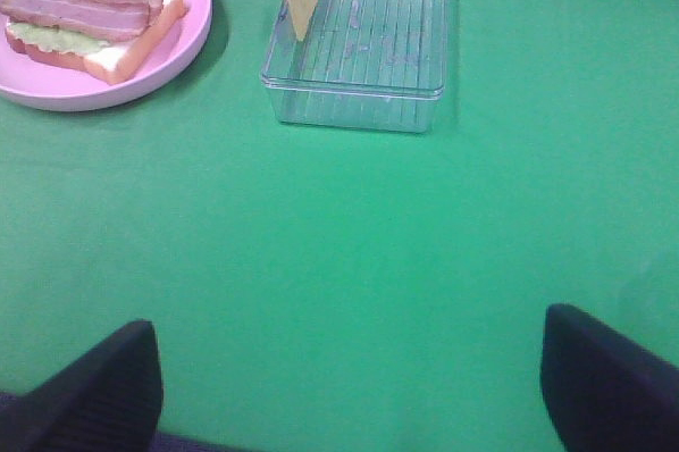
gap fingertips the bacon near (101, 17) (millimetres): 450
